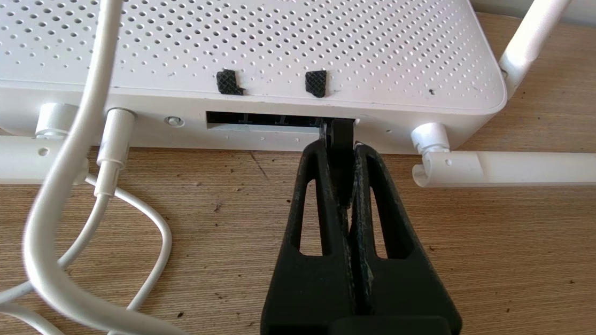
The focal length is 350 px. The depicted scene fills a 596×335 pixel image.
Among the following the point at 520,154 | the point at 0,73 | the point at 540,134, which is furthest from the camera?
the point at 540,134

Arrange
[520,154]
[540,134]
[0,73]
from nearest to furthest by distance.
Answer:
[0,73]
[520,154]
[540,134]

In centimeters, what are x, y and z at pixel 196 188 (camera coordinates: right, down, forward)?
(-3.9, 0.8, 13.6)

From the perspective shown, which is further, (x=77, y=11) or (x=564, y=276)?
(x=564, y=276)

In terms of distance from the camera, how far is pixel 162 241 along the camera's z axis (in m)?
0.12

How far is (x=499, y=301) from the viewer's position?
134mm

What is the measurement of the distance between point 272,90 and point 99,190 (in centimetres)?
6.3

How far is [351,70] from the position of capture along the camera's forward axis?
130 millimetres

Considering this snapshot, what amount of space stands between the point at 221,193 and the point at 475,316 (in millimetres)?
109

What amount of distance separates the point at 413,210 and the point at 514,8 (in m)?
0.18

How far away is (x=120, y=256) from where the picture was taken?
0.12 meters

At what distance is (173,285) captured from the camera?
0.389ft

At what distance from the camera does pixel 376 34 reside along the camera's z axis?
0.14m

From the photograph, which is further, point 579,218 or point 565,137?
point 565,137

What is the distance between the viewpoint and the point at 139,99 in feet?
0.38

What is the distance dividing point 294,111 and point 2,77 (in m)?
0.09

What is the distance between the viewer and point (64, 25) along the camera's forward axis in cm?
11.8

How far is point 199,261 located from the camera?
0.12 metres

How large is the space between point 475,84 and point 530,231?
70mm

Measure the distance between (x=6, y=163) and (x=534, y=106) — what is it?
237 millimetres

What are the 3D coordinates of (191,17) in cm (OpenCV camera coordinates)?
(-3.9, -5.5, 12.7)

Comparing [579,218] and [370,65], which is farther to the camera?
[579,218]

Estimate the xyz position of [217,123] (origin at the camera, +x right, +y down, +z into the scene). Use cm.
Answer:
(-3.1, -1.7, 13.4)
